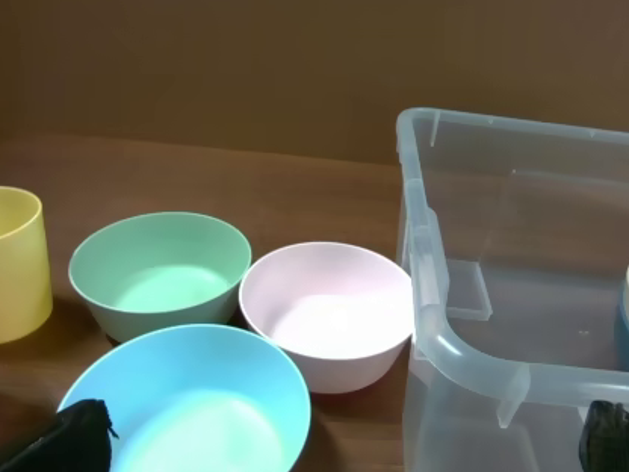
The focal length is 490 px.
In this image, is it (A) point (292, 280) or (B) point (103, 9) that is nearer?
(A) point (292, 280)

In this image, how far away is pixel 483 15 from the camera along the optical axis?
1.708 ft

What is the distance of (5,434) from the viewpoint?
276 millimetres

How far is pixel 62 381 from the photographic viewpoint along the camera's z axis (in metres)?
0.31

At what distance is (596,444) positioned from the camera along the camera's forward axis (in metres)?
0.09

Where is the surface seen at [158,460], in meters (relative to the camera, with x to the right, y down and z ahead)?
(-0.083, 0.120, 0.264)

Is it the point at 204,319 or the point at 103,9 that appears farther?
the point at 103,9

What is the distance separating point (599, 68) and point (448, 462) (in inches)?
20.07

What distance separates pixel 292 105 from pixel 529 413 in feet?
1.59

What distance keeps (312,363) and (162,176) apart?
34.8cm

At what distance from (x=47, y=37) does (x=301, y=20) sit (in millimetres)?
287

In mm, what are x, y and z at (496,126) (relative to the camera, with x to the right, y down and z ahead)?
(137, -82, 362)

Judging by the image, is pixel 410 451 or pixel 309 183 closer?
pixel 410 451

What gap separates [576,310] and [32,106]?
0.64 m

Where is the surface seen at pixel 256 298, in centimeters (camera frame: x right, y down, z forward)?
(-4.0, 4.4, 34.3)

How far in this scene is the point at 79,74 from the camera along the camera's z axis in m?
0.59

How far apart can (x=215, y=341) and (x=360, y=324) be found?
12.1 cm

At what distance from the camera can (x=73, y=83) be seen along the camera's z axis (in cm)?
60.2

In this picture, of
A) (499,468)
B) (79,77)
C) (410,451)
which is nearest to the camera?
(499,468)

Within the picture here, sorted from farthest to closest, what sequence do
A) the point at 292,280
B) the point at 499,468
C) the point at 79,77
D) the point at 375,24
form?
1. the point at 79,77
2. the point at 375,24
3. the point at 292,280
4. the point at 499,468

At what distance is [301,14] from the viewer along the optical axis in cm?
53.8

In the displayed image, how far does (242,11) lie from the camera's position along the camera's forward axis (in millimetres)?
543

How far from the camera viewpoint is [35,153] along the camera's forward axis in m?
0.58
